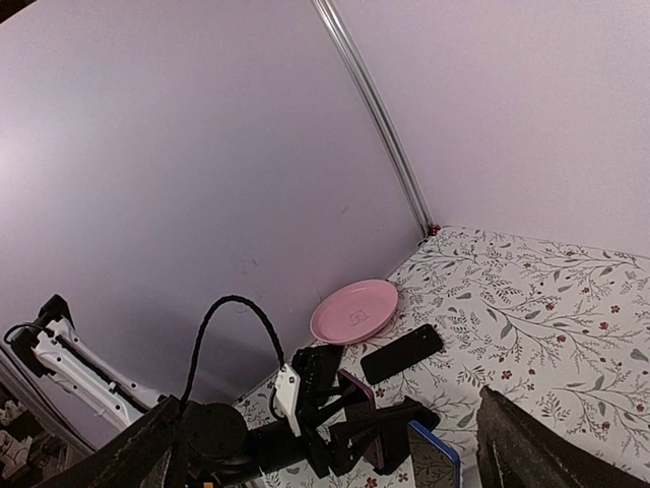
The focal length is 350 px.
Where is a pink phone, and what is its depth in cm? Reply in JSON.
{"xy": [362, 395], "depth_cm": 37.4}
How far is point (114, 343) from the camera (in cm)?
59.0
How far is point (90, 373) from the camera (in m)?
0.31
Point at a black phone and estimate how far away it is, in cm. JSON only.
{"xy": [420, 343], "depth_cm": 57.8}
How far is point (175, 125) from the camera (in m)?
0.60
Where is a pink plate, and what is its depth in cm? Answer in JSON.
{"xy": [355, 312], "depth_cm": 74.2}
